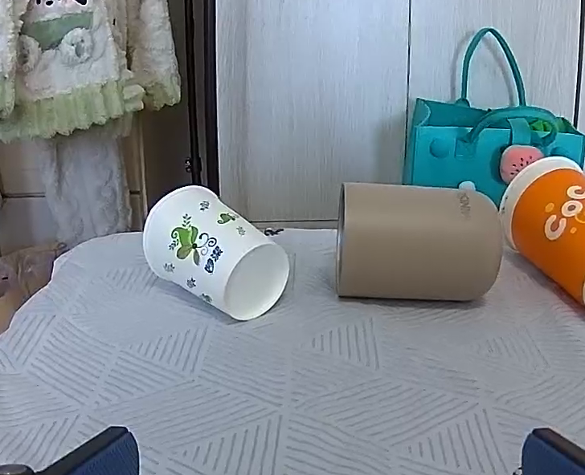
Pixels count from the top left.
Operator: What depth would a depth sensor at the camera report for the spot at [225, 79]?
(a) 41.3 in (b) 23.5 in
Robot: (a)
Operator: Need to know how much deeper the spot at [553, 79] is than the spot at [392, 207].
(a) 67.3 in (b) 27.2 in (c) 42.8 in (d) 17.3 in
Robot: (b)
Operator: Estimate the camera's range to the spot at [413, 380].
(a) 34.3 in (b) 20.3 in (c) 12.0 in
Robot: (c)
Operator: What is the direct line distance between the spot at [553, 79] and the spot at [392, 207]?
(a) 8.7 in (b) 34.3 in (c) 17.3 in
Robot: (b)
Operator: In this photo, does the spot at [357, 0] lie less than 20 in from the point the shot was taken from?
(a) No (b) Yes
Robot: (a)
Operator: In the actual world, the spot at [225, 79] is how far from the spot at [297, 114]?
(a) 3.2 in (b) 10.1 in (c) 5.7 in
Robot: (c)
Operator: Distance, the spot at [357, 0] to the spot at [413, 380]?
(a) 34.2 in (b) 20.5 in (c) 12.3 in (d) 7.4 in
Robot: (a)
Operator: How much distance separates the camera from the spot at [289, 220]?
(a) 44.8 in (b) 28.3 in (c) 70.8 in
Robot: (a)
